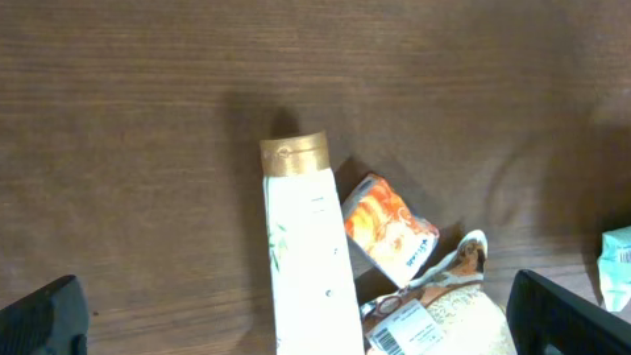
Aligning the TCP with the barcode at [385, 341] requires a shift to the right.
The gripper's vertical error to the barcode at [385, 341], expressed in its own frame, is 20 cm down.
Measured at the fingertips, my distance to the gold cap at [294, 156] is 19 cm.
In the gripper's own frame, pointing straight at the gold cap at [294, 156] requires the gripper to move down.
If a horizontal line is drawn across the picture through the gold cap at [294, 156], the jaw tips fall below it.
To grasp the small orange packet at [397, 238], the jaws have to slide right.
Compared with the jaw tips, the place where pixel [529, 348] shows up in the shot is lower.
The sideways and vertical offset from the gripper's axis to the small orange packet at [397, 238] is 7 cm right and 13 cm down.
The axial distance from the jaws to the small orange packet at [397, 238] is 19 cm.
